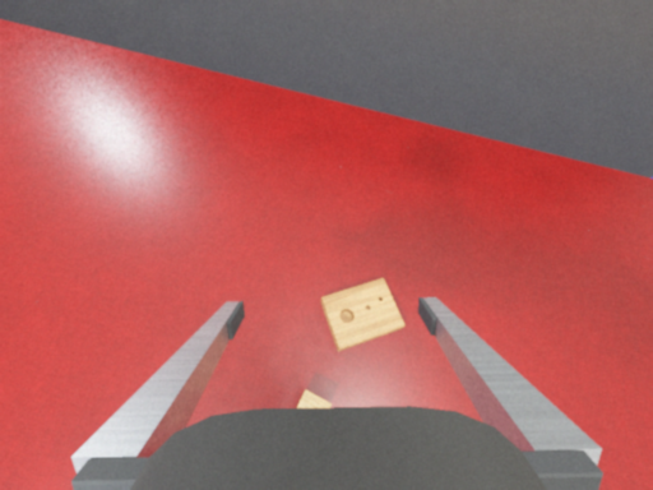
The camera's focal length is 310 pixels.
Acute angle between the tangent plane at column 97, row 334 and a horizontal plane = 0°
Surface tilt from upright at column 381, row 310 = 90°
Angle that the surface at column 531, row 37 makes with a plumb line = 0°
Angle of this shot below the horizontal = 62°
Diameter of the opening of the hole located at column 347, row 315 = 0.015 m
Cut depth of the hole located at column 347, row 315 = 0.013 m
